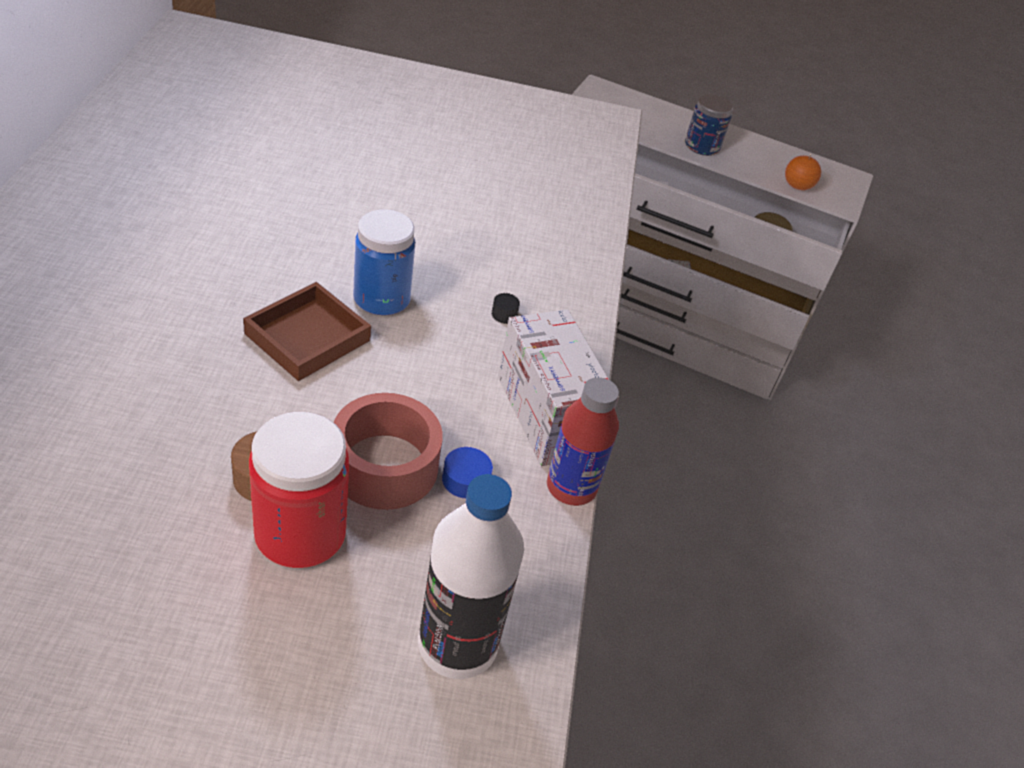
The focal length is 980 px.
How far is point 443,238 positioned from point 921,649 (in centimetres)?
139.0

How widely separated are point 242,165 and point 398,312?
1.040 ft

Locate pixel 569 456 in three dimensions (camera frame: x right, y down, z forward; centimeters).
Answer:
(5.1, 6.4, 87.2)

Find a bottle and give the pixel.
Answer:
[584,444]

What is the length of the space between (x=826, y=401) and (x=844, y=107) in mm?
1560

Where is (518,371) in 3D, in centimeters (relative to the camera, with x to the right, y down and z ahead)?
(0.6, -1.2, 95.8)

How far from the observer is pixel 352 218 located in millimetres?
1167

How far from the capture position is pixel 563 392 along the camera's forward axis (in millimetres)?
897

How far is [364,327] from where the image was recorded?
100.8cm

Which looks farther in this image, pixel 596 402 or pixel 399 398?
pixel 399 398

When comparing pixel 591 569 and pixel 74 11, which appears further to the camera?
pixel 591 569

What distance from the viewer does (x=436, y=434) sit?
34.94 inches

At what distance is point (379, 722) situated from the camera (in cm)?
74.3

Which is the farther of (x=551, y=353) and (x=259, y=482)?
(x=551, y=353)

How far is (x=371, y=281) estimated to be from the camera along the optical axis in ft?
3.339

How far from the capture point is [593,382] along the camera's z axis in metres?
0.844

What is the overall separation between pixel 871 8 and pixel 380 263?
388.2 cm

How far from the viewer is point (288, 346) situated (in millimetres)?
1000
